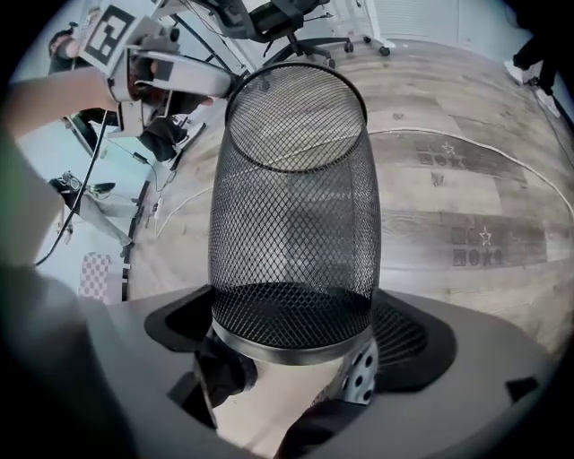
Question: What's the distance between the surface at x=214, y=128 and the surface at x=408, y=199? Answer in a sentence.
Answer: From the surface at x=214, y=128 to the surface at x=408, y=199 it is 1097 mm.

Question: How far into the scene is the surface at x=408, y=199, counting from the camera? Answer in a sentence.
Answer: The camera is separated from the surface at x=408, y=199 by 204 mm.

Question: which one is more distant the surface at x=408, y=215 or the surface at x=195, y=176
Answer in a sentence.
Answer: From the camera's viewpoint, the farther of the surface at x=408, y=215 and the surface at x=195, y=176 is the surface at x=195, y=176.

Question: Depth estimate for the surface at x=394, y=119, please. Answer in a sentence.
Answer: The surface at x=394, y=119 is at a depth of 244 mm.

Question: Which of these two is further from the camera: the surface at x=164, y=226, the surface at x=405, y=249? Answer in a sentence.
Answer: In terms of distance to the camera, between the surface at x=164, y=226 and the surface at x=405, y=249 the larger belongs to the surface at x=164, y=226.

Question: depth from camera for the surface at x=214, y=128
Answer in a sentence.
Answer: In camera coordinates, the surface at x=214, y=128 has a depth of 740 mm.

